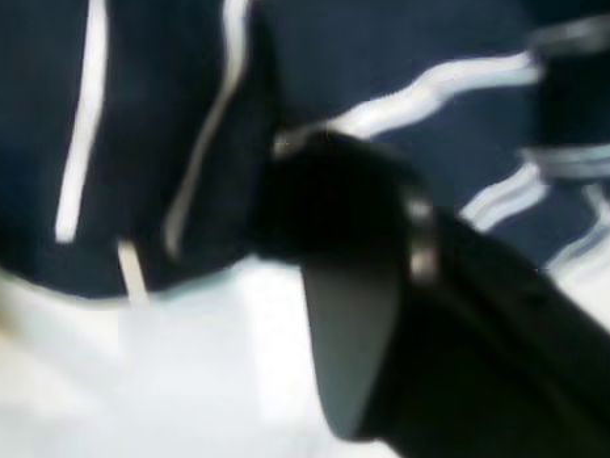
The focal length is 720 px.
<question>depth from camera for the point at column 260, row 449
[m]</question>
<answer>0.190 m.</answer>
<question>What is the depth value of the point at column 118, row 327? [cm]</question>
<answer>16.8 cm.</answer>
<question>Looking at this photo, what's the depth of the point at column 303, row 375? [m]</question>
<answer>0.190 m.</answer>
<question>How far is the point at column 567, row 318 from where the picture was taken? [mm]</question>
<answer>80 mm.</answer>
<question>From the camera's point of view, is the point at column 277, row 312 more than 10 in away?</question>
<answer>No.</answer>
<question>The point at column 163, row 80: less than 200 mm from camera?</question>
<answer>Yes.</answer>
